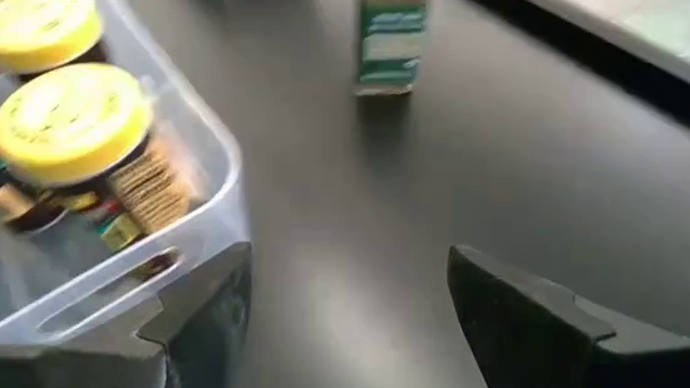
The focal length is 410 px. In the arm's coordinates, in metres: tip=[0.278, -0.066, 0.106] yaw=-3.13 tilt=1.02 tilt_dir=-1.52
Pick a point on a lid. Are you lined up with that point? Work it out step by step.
Lid: at (35, 29)
Spot straight below the gripper: (351, 370)
Gap right in the picture ≈ -0.131 m
Gap up in the picture ≈ 0.110 m
Picture right, in the arm's axes = (cos(yaw), sin(yaw)) = (cos(-3.13), sin(-3.13)) = (-1.000, -0.012)
Picture up, in the arm's axes = (-sin(yaw), cos(yaw)) = (0.012, -1.000)
Move = gap right * picture right + gap up * picture up = -0.131 * (-1.000, -0.012) + 0.110 * (0.012, -1.000) = (0.132, -0.108) m
Target = tip + move = (0.278, -0.066) + (0.132, -0.108) = (0.410, -0.174) m
Distance to move = sqrt(0.132^2 + (-0.108)^2) = 0.171 m
Lined up (within 0.02 m)? 0.171 >= 0.02, so no
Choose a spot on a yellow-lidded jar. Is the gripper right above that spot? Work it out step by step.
Yellow-lidded jar: at (77, 142)
Spot straight below the gripper: (351, 370)
Gap right in the picture ≈ -0.091 m
Gap up in the picture ≈ 0.045 m
Picture right, in the arm's axes = (cos(yaw), sin(yaw)) = (cos(-3.13), sin(-3.13)) = (-1.000, -0.012)
Picture up, in the arm's axes = (-sin(yaw), cos(yaw)) = (0.012, -1.000)
Move = gap right * picture right + gap up * picture up = -0.091 * (-1.000, -0.012) + 0.045 * (0.012, -1.000) = (0.092, -0.044) m
Target = tip + move = (0.278, -0.066) + (0.092, -0.044) = (0.370, -0.110) m
Distance to move = sqrt(0.092^2 + (-0.044)^2) = 0.102 m
Lined up (within 0.02 m)? 0.102 >= 0.02, so no
